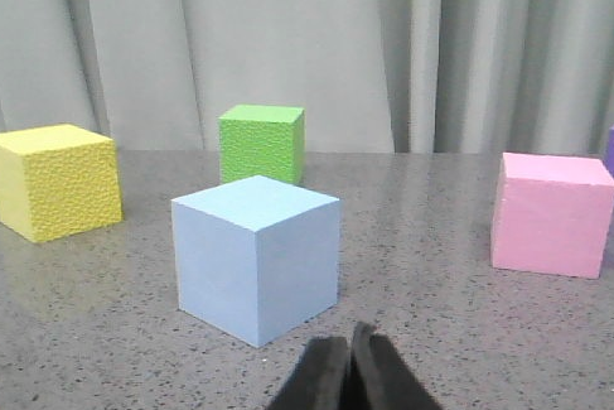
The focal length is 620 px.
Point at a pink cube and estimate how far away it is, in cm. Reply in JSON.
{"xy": [555, 201], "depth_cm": 36.2}
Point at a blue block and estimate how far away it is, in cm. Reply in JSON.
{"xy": [255, 239], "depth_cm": 27.2}
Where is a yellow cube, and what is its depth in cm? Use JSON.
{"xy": [53, 179], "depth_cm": 39.3}
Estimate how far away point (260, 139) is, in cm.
49.4
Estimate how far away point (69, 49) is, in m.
0.588
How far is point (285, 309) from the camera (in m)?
0.302
